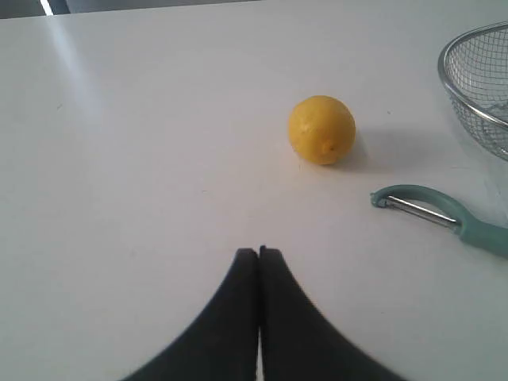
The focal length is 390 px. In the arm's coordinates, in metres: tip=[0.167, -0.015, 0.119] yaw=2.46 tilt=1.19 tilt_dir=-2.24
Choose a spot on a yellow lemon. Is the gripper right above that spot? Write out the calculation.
Yellow lemon: at (321, 131)
Going straight down, the gripper lands: below the picture
Offset right in the picture ≈ 0.047 m
Offset up in the picture ≈ 0.169 m
Picture right, in the arm's axes = (cos(yaw), sin(yaw)) = (cos(2.46), sin(2.46)) = (-0.777, 0.630)
Picture up, in the arm's axes = (-sin(yaw), cos(yaw)) = (-0.630, -0.777)
Move = offset right · picture right + offset up · picture up = 0.047 · (-0.777, 0.630) + 0.169 · (-0.630, -0.777) = (-0.143, -0.102) m
Goal = tip + move = (0.167, -0.015) + (-0.143, -0.102) = (0.024, -0.117) m
Distance to move = √((-0.143)² + (-0.102)²) = 0.176 m
Lined up (within 0.02 m)? 0.176 ≥ 0.02, so no
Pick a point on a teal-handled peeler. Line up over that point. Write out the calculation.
Teal-handled peeler: at (444, 217)
Going straight down, the gripper lands: below the picture
Offset right in the picture ≈ 0.128 m
Offset up in the picture ≈ 0.113 m
Picture right, in the arm's axes = (cos(yaw), sin(yaw)) = (cos(2.46), sin(2.46)) = (-0.777, 0.630)
Picture up, in the arm's axes = (-sin(yaw), cos(yaw)) = (-0.630, -0.777)
Move = offset right · picture right + offset up · picture up = 0.128 · (-0.777, 0.630) + 0.113 · (-0.630, -0.777) = (-0.171, -0.007) m
Goal = tip + move = (0.167, -0.015) + (-0.171, -0.007) = (-0.004, -0.022) m
Distance to move = √((-0.171)² + (-0.007)²) = 0.171 m
Already lined up (within 0.02 m)? 0.171 ≥ 0.02, so no
